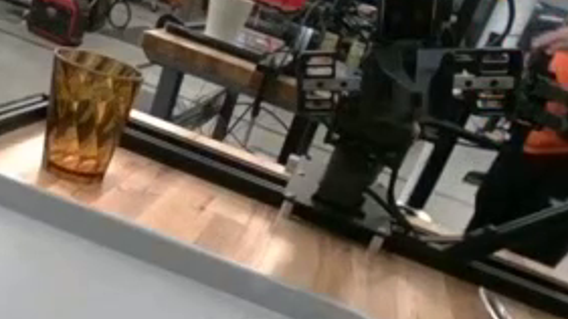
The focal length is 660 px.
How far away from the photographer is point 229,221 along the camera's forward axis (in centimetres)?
68.4

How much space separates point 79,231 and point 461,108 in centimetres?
34.5

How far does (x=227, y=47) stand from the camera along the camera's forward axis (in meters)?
1.994

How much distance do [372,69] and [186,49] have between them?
4.265 ft

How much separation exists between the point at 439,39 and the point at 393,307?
0.250m

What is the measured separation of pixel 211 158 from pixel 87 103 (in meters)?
0.243

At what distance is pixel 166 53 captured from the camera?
1841 mm

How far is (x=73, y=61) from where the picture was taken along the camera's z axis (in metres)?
0.647

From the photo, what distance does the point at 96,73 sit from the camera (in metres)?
0.604

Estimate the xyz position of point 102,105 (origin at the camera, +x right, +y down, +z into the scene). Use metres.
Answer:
(-0.175, -0.051, 0.619)

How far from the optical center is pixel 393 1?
1.972 feet

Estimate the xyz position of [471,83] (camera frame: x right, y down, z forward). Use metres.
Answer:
(0.157, -0.062, 0.601)

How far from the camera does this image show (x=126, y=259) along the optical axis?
51.5cm

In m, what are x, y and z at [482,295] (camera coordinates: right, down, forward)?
(0.213, 0.151, 0.738)

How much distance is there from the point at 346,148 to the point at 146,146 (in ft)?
0.783

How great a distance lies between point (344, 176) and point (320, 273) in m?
0.155

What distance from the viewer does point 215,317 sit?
1.574 feet

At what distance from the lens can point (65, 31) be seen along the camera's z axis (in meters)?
5.406
